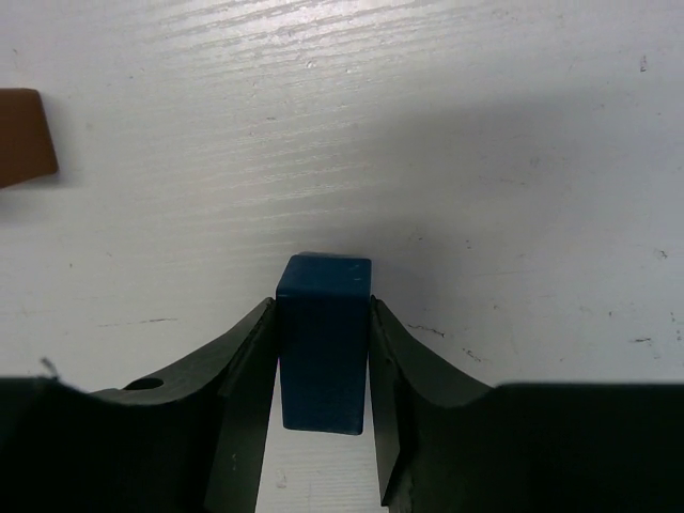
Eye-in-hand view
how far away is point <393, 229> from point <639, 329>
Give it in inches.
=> The distance is about 4.1 in.
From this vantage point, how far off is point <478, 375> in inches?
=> Approximately 6.9 in.
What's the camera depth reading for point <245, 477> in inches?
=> 3.7 in from the camera.
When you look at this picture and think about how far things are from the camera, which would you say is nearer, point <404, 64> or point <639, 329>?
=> That would be point <404, 64>.
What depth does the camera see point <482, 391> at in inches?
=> Its depth is about 2.9 in.
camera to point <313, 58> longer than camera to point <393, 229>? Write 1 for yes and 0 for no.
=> 0
